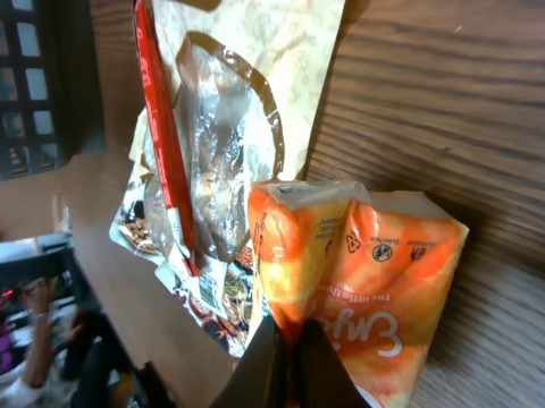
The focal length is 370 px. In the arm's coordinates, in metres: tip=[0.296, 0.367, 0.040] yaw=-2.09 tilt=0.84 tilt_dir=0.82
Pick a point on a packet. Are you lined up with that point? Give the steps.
Packet: at (359, 248)
Where the gripper would land if it went straight down: (401, 280)
Offset right in the picture ~ 0.010 m (measured parallel to the ground, though from here the point appears left of the landing spot)
Offset up in the picture ~ 0.025 m
Picture right, in the arm's axes = (cos(yaw), sin(yaw)) = (cos(-2.09), sin(-2.09)) = (-0.496, -0.868)
Picture up, in the arm's axes = (-sin(yaw), cos(yaw)) = (0.868, -0.496)
Move = offset right * picture right + offset up * picture up = 0.010 * (-0.496, -0.868) + 0.025 * (0.868, -0.496) = (0.017, -0.021) m
Goal = tip + move = (0.296, 0.367) + (0.017, -0.021) = (0.313, 0.346) m
Distance to move = sqrt(0.017**2 + (-0.021)**2) = 0.027 m
Lined up (within 0.02 m)? 0.027 >= 0.02, so no
